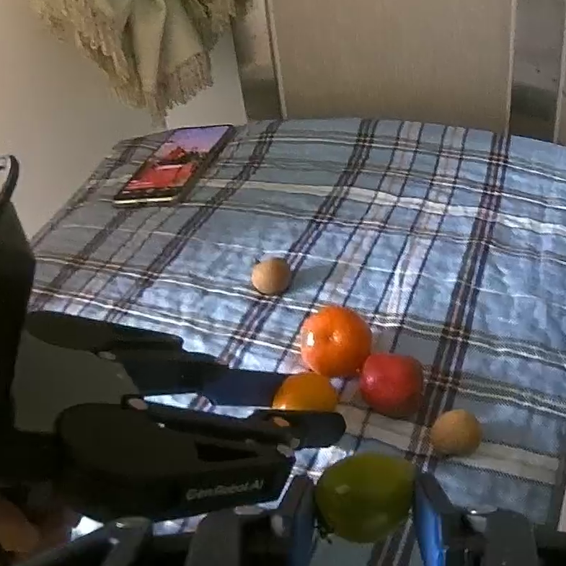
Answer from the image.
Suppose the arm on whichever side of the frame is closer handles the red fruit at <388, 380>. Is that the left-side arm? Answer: no
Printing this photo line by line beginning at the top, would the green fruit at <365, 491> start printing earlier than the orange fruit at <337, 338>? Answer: no
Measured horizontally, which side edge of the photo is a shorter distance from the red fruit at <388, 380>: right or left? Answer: right
